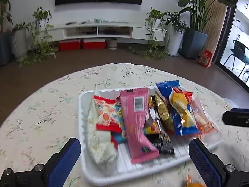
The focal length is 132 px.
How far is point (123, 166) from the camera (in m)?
0.179
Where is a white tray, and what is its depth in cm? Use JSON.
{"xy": [87, 170], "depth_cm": 13.9}
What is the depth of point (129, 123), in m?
0.183
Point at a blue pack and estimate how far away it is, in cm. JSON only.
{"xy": [178, 110], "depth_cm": 23.0}
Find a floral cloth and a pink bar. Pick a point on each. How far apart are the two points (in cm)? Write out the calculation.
Floral cloth: at (38, 115), depth ≈ 22.2 cm
Pink bar: at (135, 127), depth ≈ 17.7 cm
Gap across the image ≈ 20.4 cm
Depth gap = 22.2 - 17.7 = 4.5 cm
Distance = √(gap across the image² + depth gap²) = √(20.4² + 4.5²) = 20.9 cm
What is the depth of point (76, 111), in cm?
25.1
